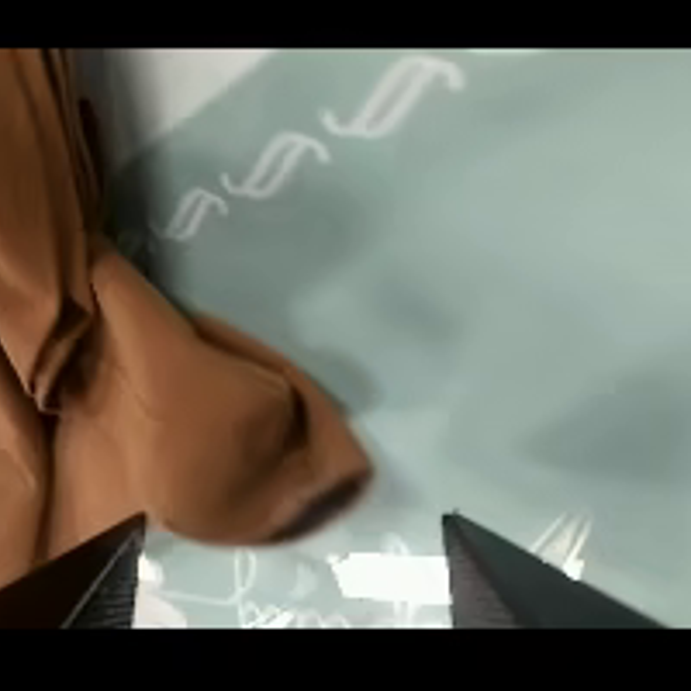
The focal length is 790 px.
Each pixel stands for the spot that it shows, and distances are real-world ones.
[INFO] Distance (the spot at pixel 668,475, the spot at pixel 495,281): 5.0 centimeters
[INFO] camera-to-spot at pixel 98,278 distance: 21.1 centimeters
[INFO] the spot at pixel 654,378 depth: 14.9 centimeters
[INFO] the spot at pixel 658,523 range from camera: 16.2 centimeters
